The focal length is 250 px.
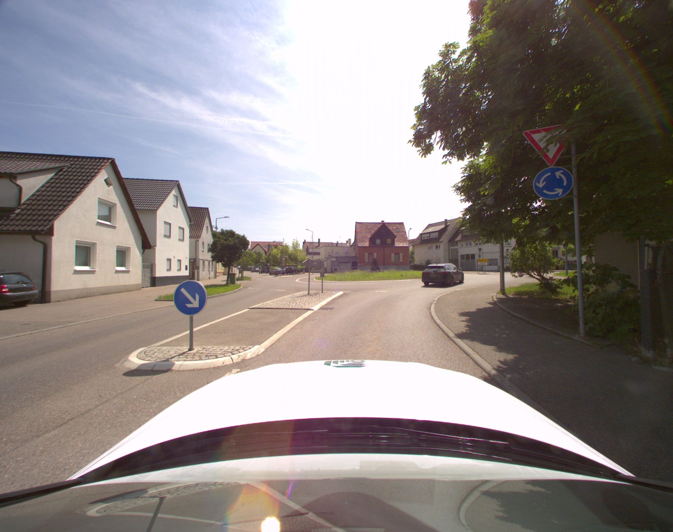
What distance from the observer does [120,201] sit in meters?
15.1

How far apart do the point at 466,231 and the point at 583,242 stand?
9.67ft

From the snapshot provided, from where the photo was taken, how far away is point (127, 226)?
1572cm

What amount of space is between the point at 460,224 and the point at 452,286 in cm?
809

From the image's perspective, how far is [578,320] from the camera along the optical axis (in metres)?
4.51

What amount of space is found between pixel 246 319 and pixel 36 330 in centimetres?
492

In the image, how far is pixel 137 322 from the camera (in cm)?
710

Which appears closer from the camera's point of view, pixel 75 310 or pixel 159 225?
pixel 75 310

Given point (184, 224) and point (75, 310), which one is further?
point (184, 224)

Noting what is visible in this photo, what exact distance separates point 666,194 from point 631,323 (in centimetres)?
209

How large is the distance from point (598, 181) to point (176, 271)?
26.7 metres

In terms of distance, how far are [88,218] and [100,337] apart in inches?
440

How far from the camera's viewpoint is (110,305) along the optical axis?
988 centimetres

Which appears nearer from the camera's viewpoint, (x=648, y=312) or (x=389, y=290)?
(x=648, y=312)

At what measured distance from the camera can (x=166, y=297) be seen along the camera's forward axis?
461 inches

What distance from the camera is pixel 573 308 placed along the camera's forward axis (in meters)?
5.30

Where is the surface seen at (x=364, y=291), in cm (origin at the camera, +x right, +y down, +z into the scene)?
(127, 150, 1394)

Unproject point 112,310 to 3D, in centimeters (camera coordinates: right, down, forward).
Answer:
(-816, 160, 899)

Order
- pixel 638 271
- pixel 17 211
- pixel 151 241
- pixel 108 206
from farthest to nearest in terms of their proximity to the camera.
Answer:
pixel 151 241
pixel 108 206
pixel 17 211
pixel 638 271

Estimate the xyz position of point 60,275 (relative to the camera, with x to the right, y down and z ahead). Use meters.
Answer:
(-12.68, 0.48, 11.39)

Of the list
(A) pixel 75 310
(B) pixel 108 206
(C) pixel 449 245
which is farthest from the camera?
(C) pixel 449 245

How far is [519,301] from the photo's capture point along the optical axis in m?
7.88

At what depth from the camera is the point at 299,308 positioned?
8792 mm
